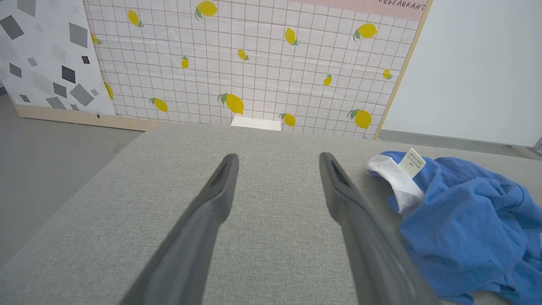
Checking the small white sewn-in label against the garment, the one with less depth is the garment.
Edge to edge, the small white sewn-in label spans 2 centimeters.
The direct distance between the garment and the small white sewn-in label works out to 7 centimeters.
